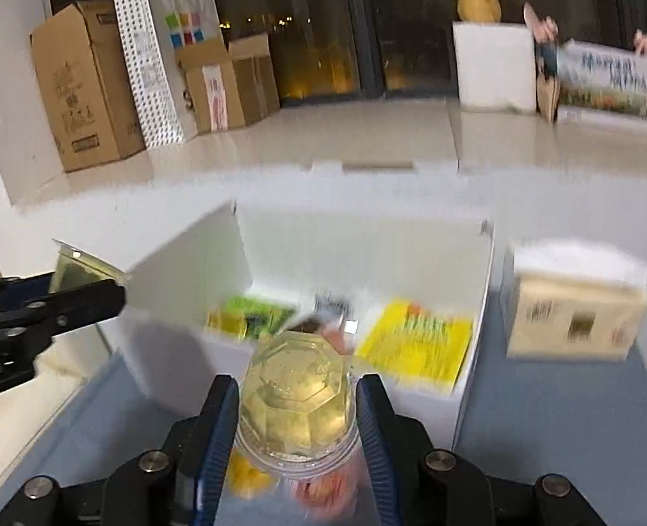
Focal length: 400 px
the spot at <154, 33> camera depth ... 0.673 m.
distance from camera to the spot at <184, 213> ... 0.566 m.
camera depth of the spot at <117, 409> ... 0.329 m.
